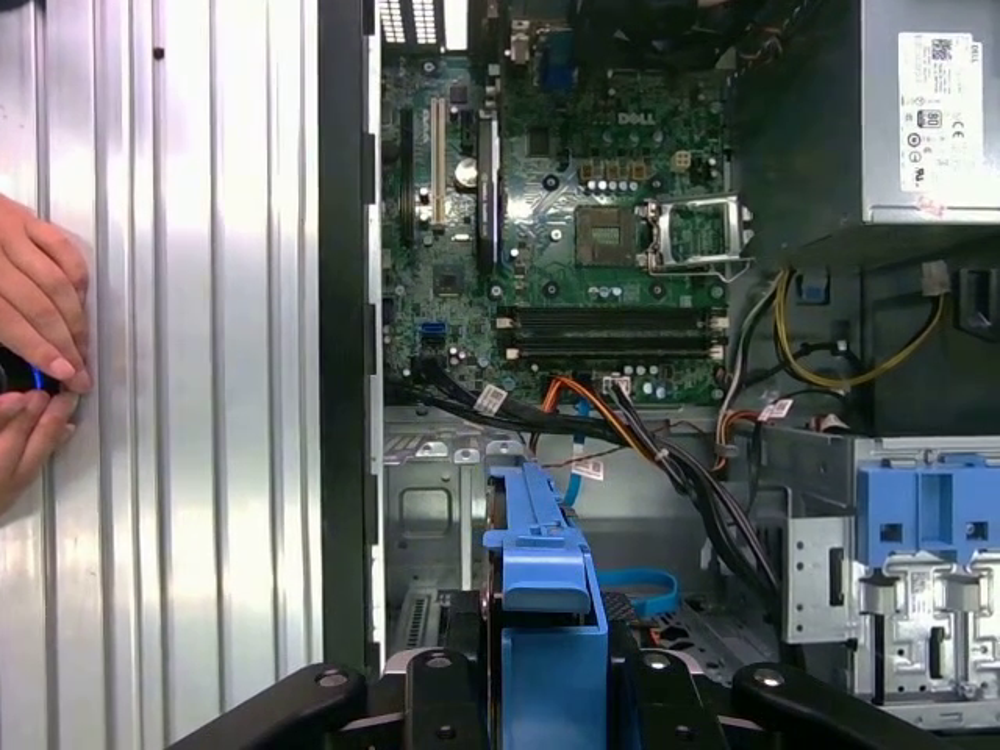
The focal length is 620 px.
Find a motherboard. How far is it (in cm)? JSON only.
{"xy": [536, 264], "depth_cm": 43.3}
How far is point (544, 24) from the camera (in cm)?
39.4
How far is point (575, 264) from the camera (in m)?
0.434
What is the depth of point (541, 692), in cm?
12.1
